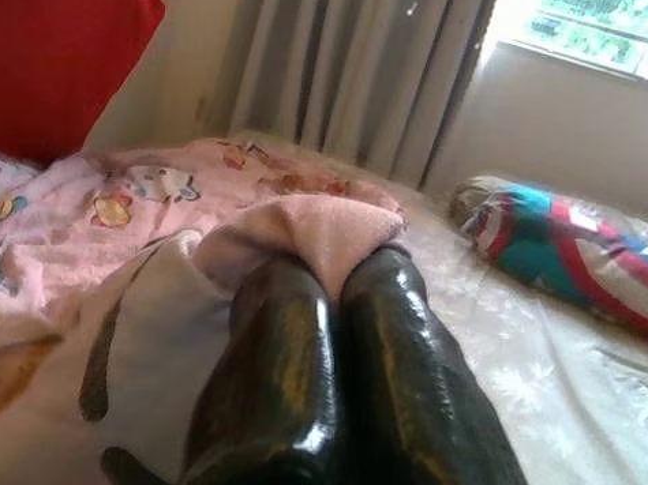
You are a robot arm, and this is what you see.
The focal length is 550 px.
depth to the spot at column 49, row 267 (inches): 27.1
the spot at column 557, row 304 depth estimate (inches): 50.9
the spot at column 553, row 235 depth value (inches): 51.6
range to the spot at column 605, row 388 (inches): 39.5
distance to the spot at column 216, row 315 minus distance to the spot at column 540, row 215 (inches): -48.5
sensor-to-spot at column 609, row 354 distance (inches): 44.8
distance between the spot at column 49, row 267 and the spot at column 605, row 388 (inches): 36.9
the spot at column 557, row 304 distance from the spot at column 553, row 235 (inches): 6.3
